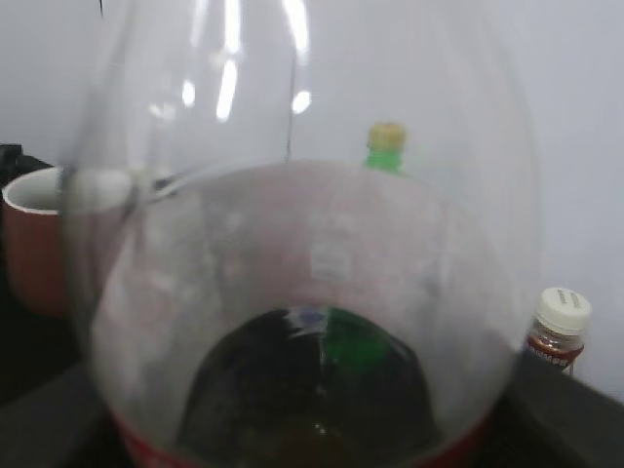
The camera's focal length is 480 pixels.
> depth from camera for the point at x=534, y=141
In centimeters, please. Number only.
44.7
